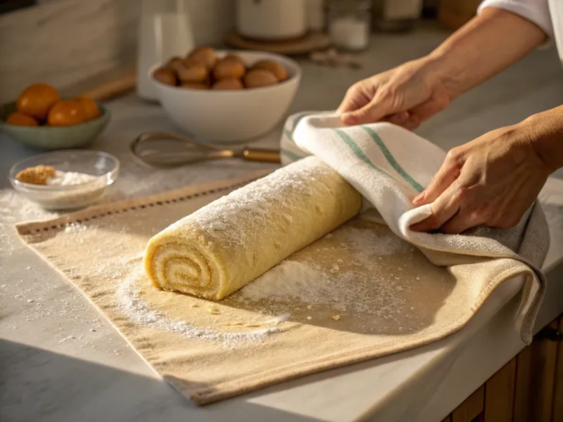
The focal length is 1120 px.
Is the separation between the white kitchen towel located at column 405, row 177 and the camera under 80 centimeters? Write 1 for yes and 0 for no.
0

